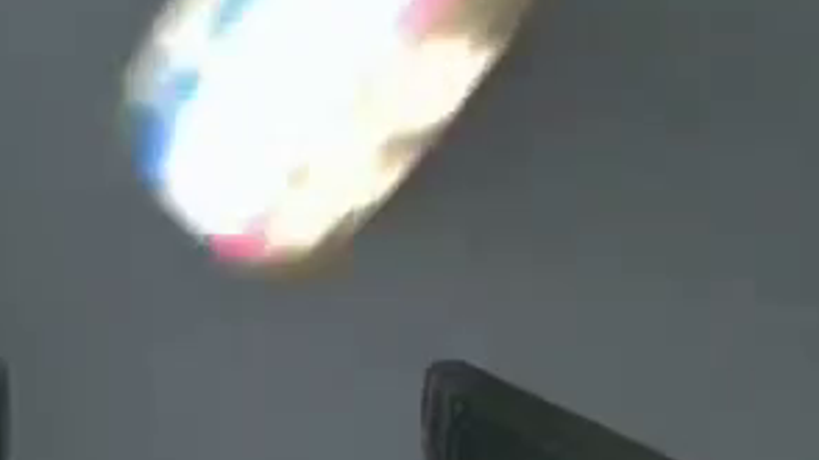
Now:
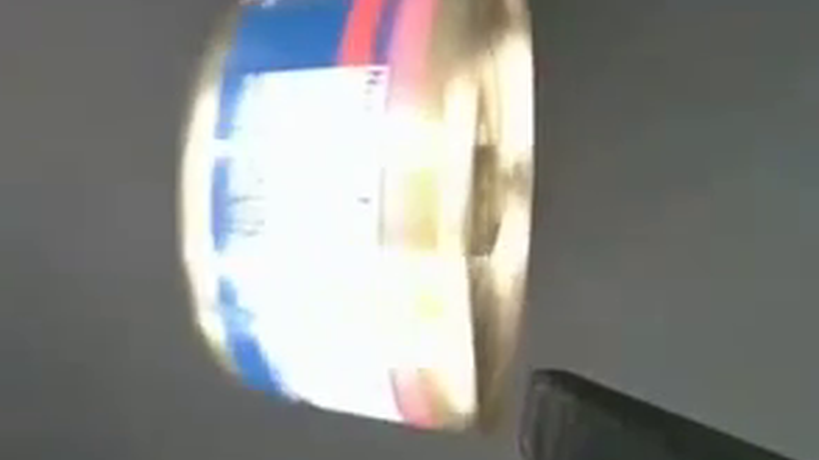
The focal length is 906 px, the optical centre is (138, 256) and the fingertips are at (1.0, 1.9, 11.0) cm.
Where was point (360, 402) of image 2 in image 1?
[213, 219]
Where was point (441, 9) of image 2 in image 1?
out of view
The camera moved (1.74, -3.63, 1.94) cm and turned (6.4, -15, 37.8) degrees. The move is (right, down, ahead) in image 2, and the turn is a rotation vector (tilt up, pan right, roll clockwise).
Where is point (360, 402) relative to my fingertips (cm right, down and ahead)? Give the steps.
Same point in image 1: (213, 219)
Lens distortion: small
Without the rotation = (213, 219) rotated by (-6.4, 15, -37.8) degrees = (437, 195)
Disparity in y = 195 − 402 = -207 px
Pixels from centre = 195 − 256 = -61 px
Depth = (focal length × move down − pixels from centre × move ahead) ÷ disparity = (906 × (-3.63) − (-61) × 1.94) ÷ (-207) = (-3288.78 − (-118.34)) ÷ (-207) = -3170.44 ÷ (-207) = 15.3 cm
Right of the camera = (x − centre x) × depth ÷ focal length = (360 − 138) × 15.3 ÷ 906 = 3.7 cm
Down from the camera = (y − centre y) × depth ÷ focal length = (402 − 256) × 15.3 ÷ 906 = 2.5 cm
From the fingertips = (right, down, depth) − fingertips = (3.7, 2.5, 15.3) − (1.0, 1.9, 11.0) = (2.7, 0.6, 4.3) cm
If I closed now, would that point be between the fingertips? no
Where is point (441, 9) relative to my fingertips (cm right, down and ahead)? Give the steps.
Same point in image 1: out of view, so can't triangulate
Estimated depth ≈ 13.7 cm
Right of the camera = (x − centre x) × depth ÷ focal length = (441 − 138) × 13.7 ÷ 906 = 4.6 cm
Down from the camera = (y − centre y) × depth ÷ focal length = (9 − 256) × 13.7 ÷ 906 = -3.7 cm
From the fingertips = (right, down, depth) − fingertips = (4.6, -3.7, 13.7) − (1.0, 1.9, 11.0) = (3.6, -5.6, 2.7) cm
If I closed now, would that point be between the fingertips? no
